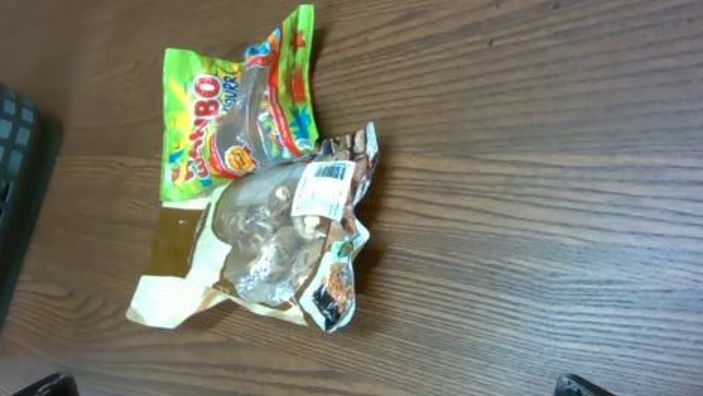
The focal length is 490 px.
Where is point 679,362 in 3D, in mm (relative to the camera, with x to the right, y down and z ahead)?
(166, 84, 255)

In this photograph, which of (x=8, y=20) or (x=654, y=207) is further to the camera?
(x=8, y=20)

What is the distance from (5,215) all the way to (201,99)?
13.21 inches

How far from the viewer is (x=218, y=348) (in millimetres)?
400

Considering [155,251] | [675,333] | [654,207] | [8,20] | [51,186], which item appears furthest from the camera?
[8,20]

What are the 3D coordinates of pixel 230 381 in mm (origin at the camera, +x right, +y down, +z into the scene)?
(-100, 151, 385)

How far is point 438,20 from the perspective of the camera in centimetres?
38.3

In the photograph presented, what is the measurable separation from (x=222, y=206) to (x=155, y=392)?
185 mm

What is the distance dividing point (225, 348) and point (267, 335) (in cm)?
4.6

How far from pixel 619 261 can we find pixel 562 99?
107mm

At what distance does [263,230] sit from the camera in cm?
36.7

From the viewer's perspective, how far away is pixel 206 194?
0.432 m

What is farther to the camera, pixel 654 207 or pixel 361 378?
pixel 361 378

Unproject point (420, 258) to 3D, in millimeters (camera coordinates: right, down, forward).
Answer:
(46, 42, 337)

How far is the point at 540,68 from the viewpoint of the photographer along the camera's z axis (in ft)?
1.095

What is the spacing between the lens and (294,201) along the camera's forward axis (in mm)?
356

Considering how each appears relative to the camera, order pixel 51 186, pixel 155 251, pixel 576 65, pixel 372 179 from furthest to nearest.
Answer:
pixel 51 186 → pixel 155 251 → pixel 372 179 → pixel 576 65

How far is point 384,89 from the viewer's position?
39.0 centimetres

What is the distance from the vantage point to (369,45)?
1.342ft

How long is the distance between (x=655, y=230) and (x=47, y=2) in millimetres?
891

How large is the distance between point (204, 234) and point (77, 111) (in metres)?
0.360

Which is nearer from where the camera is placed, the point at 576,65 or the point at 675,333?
the point at 675,333

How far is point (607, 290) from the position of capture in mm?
279
